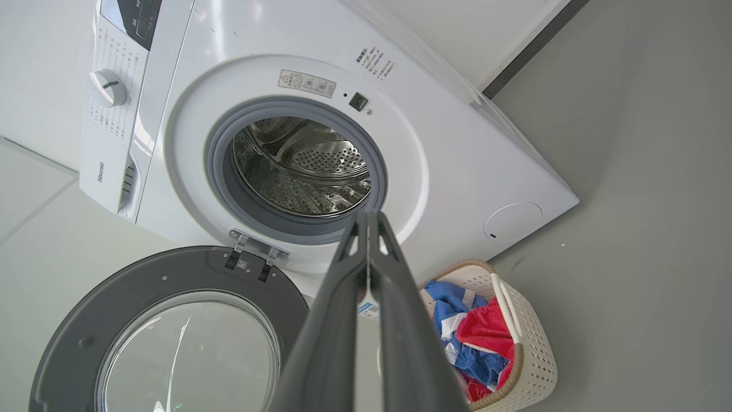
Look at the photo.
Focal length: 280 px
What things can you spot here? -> A washing machine, a basket, clothes and gripper fingers.
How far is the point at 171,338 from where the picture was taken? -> 49.7 centimetres
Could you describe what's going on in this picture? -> A white front-loading washing machine stands with its round door swung open, showing a metal drum inside. Next to it on the grey floor is a light-coloured basket holding red and blue clothes. Dark gripper fingers reach into the view, and the whole scene appears tilted.
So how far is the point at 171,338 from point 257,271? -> 18.8 centimetres
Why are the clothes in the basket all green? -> They aren't green; the clothes are mainly red and blue, with a bit of white.
